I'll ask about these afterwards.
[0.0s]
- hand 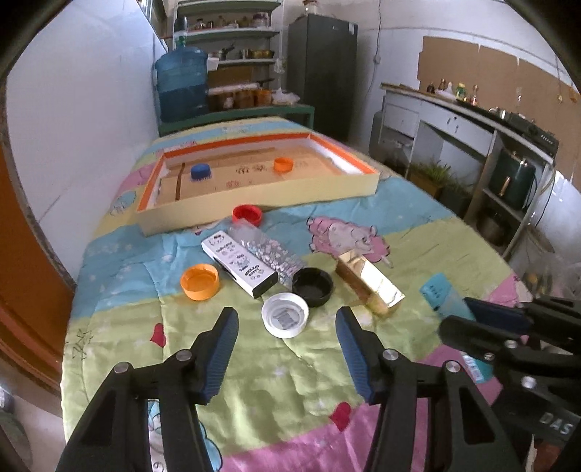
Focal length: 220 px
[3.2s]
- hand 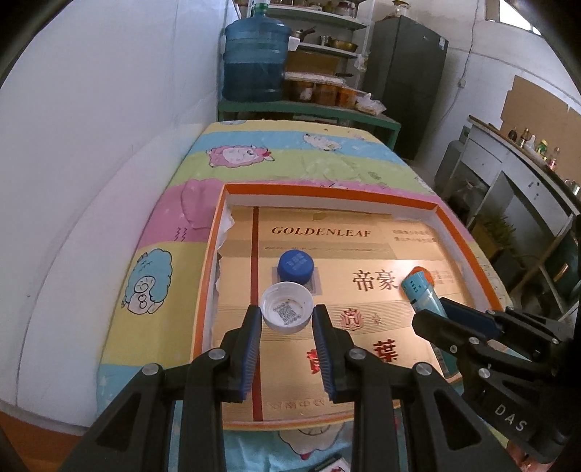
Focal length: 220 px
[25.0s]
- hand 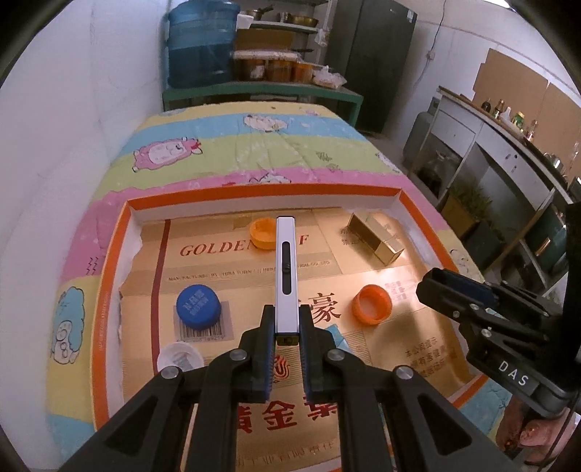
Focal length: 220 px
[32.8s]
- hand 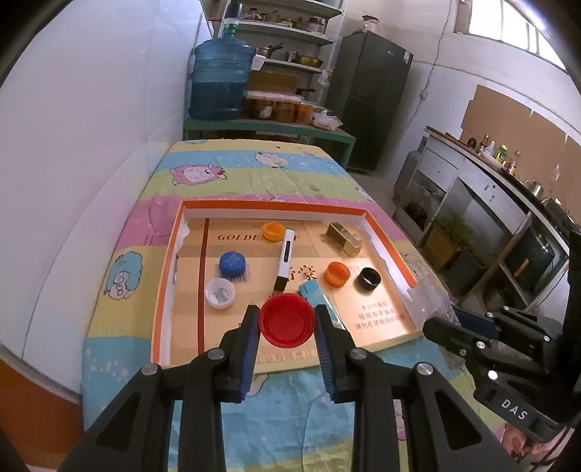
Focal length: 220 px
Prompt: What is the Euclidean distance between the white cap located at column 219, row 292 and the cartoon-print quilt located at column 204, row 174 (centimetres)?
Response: 30.5

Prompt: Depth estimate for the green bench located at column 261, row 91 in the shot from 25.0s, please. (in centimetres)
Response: 66.1

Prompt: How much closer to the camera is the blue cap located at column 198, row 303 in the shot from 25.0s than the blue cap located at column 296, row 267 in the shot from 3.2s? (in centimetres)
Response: 4.9

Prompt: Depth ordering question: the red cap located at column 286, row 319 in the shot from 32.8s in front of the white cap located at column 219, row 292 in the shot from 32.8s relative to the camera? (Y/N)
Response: Y.

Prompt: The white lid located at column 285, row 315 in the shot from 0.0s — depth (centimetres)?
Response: 14.6

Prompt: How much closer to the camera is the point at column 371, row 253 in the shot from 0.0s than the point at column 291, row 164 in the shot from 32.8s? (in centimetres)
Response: 33.4

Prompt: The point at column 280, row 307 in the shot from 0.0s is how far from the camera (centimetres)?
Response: 14.8

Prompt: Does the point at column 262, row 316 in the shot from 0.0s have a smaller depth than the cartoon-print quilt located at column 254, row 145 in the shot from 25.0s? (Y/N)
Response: Y.

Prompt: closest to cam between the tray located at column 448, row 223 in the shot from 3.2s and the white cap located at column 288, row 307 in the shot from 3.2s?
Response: white cap

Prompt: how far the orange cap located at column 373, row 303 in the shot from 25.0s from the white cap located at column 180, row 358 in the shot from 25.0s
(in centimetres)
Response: 14.3

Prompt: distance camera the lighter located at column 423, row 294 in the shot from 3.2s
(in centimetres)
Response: 13.4

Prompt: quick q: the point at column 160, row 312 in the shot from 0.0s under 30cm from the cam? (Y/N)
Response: Y.

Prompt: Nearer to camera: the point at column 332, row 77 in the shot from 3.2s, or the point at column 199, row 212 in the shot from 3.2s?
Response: point at column 199, row 212 in the shot from 3.2s

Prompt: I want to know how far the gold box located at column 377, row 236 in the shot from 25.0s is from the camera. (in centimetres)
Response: 19.3

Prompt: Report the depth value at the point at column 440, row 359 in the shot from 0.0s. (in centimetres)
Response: 12.0

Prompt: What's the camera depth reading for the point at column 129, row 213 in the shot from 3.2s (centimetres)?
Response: 19.7

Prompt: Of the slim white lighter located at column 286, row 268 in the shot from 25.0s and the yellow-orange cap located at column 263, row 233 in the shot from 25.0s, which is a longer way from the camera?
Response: yellow-orange cap

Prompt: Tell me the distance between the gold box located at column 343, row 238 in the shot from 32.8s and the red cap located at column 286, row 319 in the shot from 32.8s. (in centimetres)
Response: 21.8

